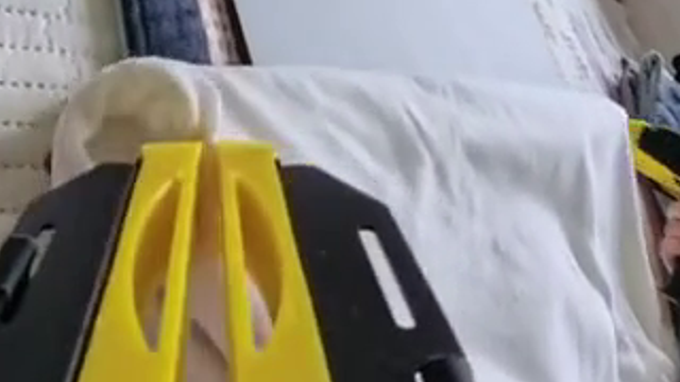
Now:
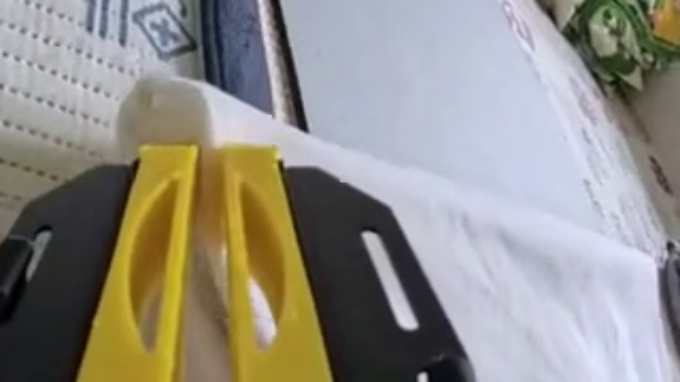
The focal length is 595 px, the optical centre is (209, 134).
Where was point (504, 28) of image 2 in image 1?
out of view
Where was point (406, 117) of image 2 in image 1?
out of view
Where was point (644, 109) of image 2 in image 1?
out of view
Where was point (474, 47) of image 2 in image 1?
out of view
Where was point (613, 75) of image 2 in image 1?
out of view
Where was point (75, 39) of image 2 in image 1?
out of view
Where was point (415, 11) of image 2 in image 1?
out of view
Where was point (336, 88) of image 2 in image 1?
out of view
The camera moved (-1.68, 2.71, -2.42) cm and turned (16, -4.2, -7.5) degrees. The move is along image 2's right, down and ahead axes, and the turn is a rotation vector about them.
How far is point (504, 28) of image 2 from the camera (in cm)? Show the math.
Match in image 1: out of view, so can't triangulate
Depth by eye ~ 79.4 cm
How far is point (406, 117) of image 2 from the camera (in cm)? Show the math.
Match in image 1: out of view, so can't triangulate
Depth by eye ~ 43.3 cm
